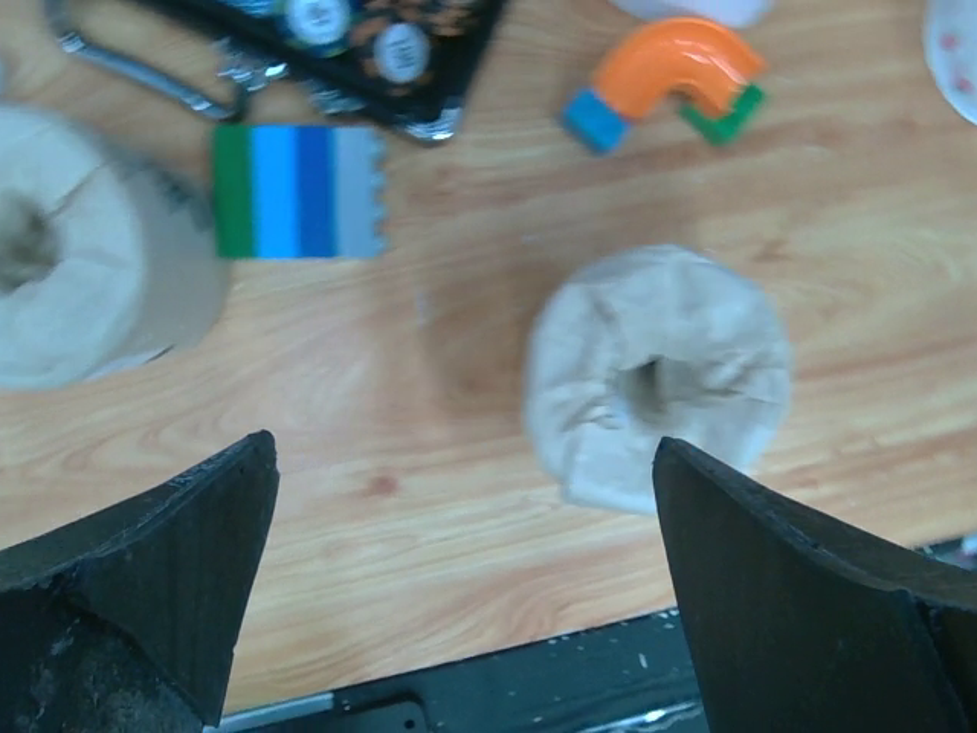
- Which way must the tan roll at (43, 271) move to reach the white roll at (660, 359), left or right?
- Right.
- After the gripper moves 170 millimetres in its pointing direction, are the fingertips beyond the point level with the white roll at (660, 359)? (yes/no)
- Yes.
